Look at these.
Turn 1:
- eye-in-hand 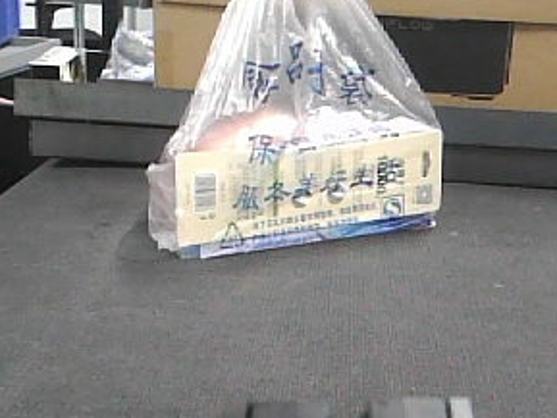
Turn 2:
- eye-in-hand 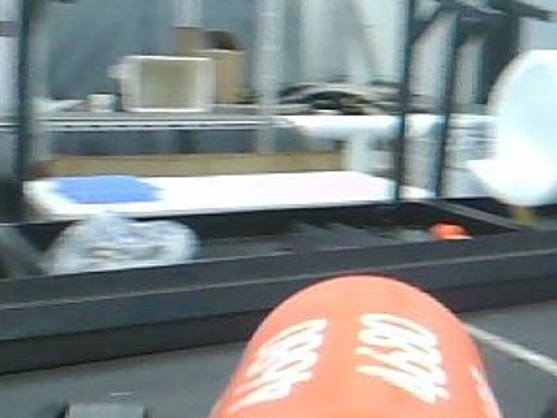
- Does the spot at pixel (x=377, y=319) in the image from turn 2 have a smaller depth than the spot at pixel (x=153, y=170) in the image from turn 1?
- Yes
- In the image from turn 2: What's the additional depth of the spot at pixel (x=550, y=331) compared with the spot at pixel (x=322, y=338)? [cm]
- 117.4 cm
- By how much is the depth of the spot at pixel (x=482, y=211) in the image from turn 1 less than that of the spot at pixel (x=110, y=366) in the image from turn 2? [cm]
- 36.5 cm
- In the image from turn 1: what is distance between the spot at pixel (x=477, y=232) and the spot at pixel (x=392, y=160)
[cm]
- 9.9 cm
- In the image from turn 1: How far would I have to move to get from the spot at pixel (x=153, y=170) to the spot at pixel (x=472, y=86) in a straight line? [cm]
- 37.0 cm
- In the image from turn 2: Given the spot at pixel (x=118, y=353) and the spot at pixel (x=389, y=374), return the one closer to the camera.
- The spot at pixel (x=389, y=374)
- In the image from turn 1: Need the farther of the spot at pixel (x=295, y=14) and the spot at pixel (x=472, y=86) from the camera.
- The spot at pixel (x=472, y=86)
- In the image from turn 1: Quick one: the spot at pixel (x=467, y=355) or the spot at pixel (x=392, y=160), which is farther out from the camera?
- The spot at pixel (x=392, y=160)
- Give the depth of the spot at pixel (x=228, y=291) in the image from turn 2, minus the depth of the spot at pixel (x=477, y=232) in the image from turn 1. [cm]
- 47.0 cm
